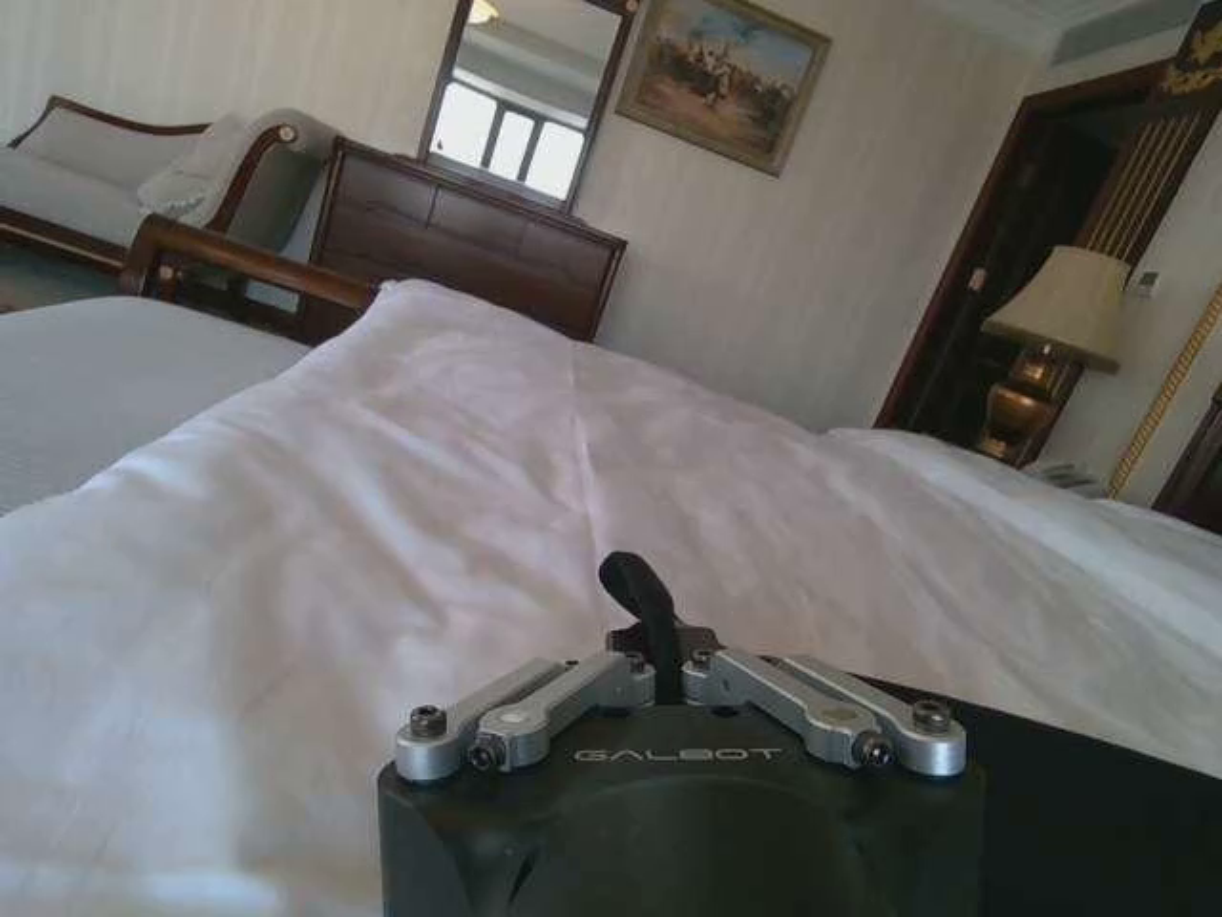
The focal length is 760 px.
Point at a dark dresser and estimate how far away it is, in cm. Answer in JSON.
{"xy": [396, 220], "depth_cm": 284.2}
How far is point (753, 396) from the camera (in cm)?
370.8
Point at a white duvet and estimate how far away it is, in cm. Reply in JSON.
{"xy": [379, 530], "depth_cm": 43.5}
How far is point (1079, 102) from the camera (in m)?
3.028
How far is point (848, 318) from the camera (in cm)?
363.8
